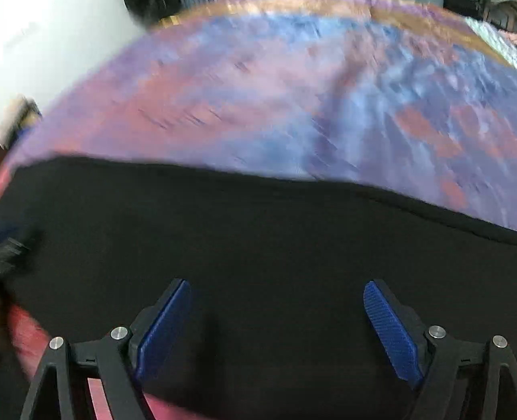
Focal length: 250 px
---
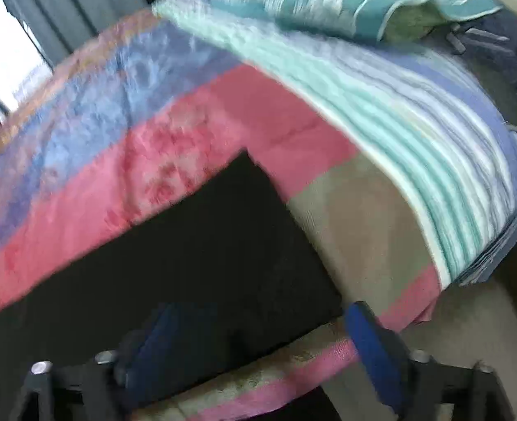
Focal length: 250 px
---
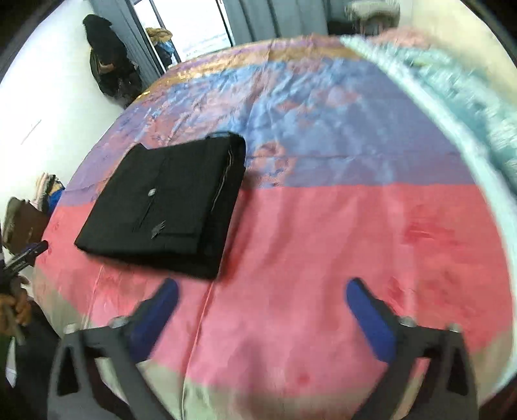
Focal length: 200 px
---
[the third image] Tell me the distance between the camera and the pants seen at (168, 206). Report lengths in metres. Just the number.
0.219
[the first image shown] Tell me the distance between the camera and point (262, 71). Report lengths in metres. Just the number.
0.315
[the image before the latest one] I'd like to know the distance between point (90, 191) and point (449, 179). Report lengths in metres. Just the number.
0.414
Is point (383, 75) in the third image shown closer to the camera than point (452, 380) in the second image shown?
No
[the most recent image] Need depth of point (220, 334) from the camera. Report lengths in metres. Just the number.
0.186
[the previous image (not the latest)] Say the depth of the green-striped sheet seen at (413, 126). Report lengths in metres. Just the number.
0.205
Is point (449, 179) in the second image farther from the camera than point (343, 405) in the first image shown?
Yes
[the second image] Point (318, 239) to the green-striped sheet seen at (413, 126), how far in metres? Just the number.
0.152
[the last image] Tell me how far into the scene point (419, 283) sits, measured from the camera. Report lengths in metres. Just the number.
0.164
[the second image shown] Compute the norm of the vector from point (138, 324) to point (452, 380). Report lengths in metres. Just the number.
0.210
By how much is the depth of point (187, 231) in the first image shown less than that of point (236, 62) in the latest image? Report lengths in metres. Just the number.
0.553
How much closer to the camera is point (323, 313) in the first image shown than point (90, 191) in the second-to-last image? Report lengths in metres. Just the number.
0.156
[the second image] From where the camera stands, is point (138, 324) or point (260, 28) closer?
point (138, 324)
